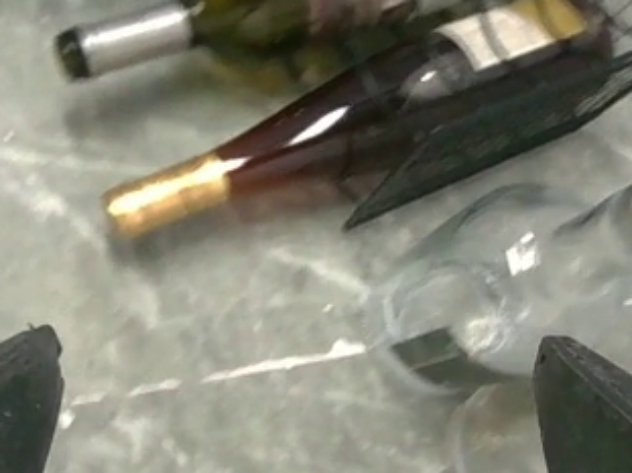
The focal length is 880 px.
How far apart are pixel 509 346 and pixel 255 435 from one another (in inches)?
6.34

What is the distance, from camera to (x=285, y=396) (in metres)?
0.511

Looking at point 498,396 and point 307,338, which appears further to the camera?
point 307,338

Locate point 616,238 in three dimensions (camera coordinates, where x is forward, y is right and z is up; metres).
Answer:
(0.339, 0.116, -0.001)

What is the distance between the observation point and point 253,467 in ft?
1.626

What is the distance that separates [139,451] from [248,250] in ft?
0.432

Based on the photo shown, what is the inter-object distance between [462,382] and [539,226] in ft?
0.347

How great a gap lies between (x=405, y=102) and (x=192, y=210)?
13.6cm

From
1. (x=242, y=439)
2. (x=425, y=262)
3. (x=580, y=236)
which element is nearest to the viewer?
(x=580, y=236)

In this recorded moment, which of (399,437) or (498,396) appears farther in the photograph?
(399,437)

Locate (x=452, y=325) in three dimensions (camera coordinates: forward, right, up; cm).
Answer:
(42.9, 6.6, -4.4)

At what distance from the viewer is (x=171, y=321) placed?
0.506 metres

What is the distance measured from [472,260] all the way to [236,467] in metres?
0.183

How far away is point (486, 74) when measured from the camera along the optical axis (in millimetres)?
507

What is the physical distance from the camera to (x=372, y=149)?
19.98 inches

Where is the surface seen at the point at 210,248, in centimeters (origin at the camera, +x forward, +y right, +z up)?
(52.3, -6.2, -0.7)

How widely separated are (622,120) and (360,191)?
210mm

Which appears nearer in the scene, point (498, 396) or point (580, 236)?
point (580, 236)

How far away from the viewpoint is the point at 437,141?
458 mm

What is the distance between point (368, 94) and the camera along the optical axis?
503mm

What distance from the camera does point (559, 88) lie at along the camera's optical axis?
46.9 centimetres

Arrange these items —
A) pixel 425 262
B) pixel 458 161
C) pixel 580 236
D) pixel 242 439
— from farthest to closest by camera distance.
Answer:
pixel 458 161
pixel 242 439
pixel 425 262
pixel 580 236

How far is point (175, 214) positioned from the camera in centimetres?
47.7
